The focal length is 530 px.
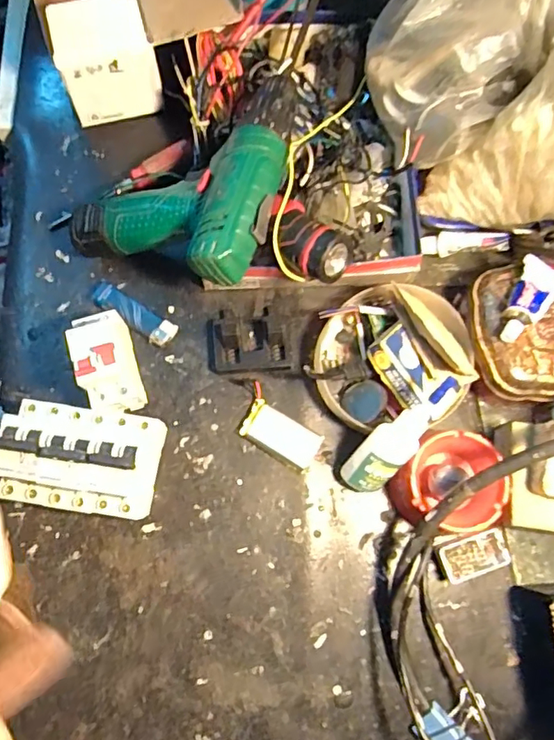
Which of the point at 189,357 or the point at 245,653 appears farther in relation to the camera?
the point at 189,357

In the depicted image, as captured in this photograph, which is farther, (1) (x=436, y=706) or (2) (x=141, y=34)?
(2) (x=141, y=34)

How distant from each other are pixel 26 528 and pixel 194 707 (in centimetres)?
19.6

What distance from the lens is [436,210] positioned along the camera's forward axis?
1.587ft

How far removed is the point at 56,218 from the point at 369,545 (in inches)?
16.53

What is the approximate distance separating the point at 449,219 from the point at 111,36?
1.088 ft

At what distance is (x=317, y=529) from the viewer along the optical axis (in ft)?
1.463

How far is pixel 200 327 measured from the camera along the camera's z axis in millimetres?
482

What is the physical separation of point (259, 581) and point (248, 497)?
6.8 cm

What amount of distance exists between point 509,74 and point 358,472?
13.28 inches

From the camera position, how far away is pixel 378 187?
51.4cm

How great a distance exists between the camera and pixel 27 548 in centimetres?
43.0

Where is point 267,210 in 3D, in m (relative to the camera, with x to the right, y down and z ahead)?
(-0.007, -0.122, 0.404)

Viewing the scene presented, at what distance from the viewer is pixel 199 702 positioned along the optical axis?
1.350 feet

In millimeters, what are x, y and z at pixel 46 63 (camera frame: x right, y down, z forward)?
(-231, -307, 530)

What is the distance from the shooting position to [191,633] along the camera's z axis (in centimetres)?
42.2

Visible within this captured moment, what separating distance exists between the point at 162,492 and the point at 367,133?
0.386 metres

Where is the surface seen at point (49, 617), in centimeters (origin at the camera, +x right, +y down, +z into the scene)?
(-18.2, 19.7, 42.2)

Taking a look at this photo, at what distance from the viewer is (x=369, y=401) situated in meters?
0.449

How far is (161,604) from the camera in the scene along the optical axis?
0.426 meters
